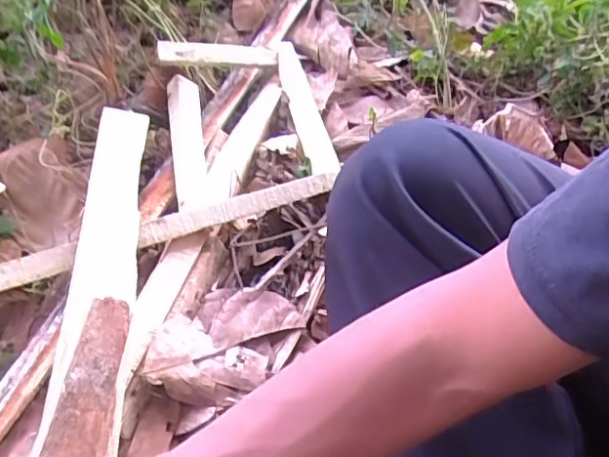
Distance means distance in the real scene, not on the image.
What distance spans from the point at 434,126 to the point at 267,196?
0.742 ft

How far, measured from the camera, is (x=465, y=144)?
370mm

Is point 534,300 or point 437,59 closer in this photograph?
point 534,300

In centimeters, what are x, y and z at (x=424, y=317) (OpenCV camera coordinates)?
(5.8, 4.4, 27.0)

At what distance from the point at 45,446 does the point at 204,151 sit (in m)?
0.351

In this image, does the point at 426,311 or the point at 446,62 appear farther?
the point at 446,62

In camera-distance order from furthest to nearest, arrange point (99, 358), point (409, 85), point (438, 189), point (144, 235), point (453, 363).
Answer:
point (409, 85) → point (144, 235) → point (99, 358) → point (438, 189) → point (453, 363)

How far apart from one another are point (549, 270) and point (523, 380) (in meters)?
0.062

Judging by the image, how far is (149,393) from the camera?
0.487 metres

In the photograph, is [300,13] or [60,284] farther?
[300,13]

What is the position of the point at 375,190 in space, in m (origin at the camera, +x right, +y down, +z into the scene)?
(0.046, -0.025, 0.363)

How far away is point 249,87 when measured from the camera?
72.0 centimetres

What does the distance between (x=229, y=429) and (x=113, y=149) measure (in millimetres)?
351

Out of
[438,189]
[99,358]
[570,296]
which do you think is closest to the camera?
[570,296]

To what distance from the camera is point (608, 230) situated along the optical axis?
8.12 inches

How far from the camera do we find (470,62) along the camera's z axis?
2.401 feet

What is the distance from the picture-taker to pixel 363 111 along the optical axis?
27.42 inches

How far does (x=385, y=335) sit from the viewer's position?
28.3cm

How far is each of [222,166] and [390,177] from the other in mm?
305

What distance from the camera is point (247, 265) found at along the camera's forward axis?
57.2 cm

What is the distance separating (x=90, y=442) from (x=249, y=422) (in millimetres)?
152

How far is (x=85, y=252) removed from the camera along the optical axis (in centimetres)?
51.1

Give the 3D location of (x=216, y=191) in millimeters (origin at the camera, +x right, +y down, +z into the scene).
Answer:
(-92, -38, 577)
